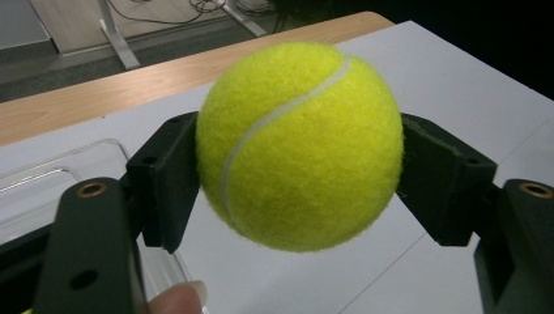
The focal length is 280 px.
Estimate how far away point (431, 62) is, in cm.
49.4
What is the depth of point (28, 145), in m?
0.279
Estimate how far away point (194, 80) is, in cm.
41.5
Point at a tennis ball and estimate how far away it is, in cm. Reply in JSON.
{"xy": [298, 127], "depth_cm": 7.6}
